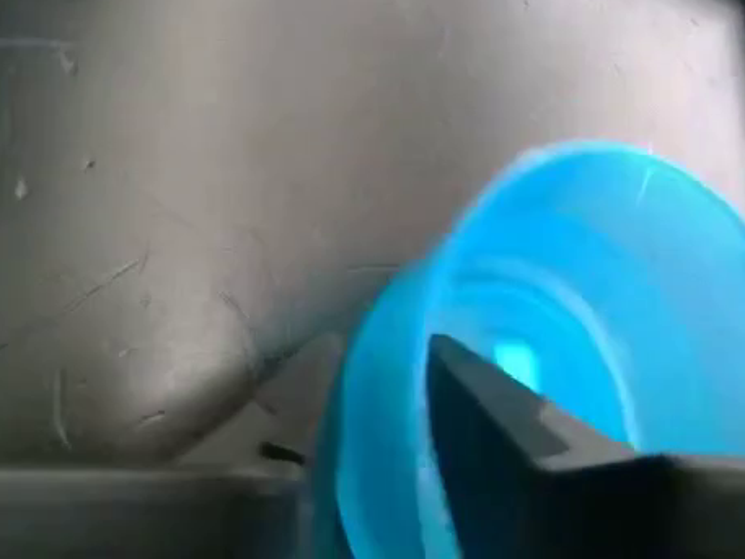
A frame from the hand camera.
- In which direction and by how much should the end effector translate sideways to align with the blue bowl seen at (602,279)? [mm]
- 75 millimeters to the right
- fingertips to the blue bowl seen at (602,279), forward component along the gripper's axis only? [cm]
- 5.3 centimeters
